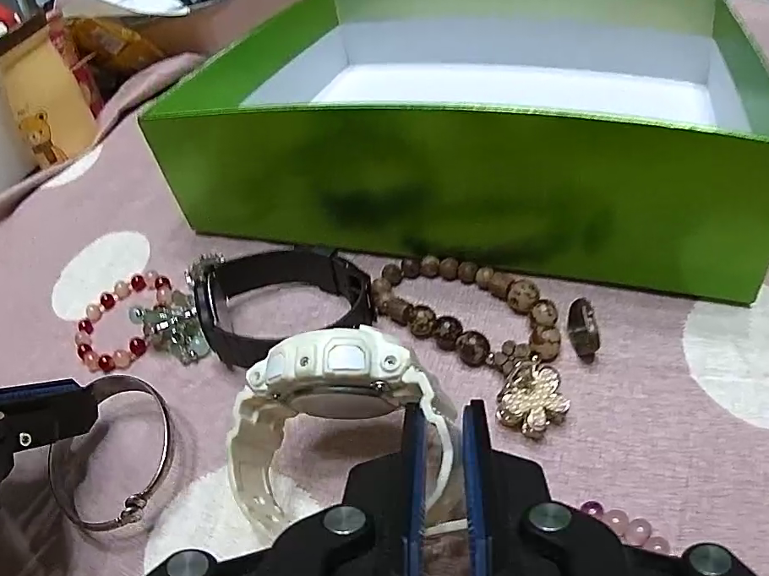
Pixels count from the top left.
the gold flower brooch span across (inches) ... 0.9
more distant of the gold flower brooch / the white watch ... gold flower brooch
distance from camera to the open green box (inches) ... 7.1
